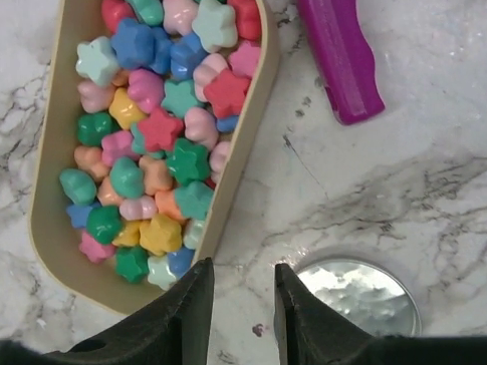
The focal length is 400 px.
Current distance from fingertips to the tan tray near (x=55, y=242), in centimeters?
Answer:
It's 14.8 centimeters.
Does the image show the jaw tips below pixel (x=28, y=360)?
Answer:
No.
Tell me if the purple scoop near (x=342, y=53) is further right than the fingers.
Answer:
Yes.
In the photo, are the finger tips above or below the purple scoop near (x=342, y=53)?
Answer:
The finger tips appear below the purple scoop near (x=342, y=53) in the photo.
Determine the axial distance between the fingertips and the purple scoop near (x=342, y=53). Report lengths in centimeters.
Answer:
Roughly 8.9 centimeters.
